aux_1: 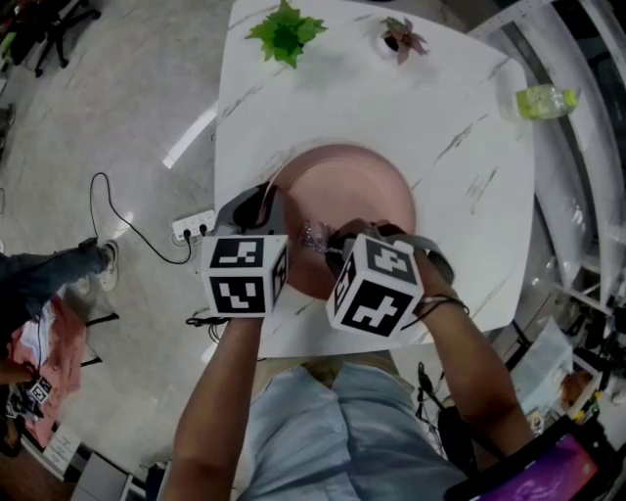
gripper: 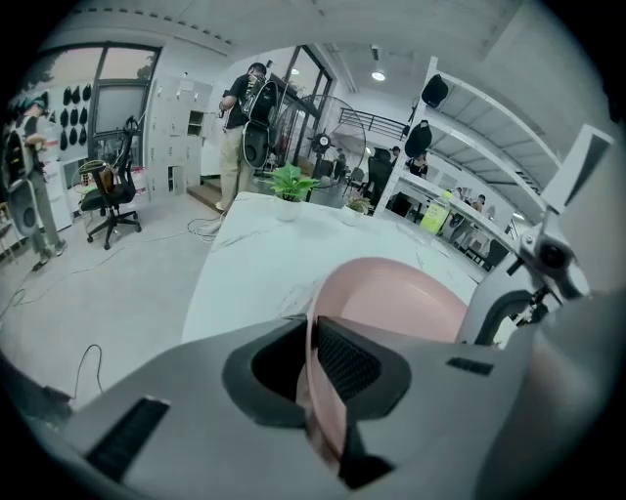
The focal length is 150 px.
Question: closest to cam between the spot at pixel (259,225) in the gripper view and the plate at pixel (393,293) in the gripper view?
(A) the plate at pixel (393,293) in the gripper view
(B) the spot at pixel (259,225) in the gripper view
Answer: A

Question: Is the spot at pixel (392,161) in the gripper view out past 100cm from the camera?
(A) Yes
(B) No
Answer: A

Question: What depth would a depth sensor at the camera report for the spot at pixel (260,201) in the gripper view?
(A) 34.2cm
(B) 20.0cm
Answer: A

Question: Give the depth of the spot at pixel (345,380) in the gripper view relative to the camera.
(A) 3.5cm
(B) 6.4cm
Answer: B

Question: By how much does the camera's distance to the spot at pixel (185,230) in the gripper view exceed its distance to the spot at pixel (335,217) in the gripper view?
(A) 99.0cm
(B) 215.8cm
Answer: A

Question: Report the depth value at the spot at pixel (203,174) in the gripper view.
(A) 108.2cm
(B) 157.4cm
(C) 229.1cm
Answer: C

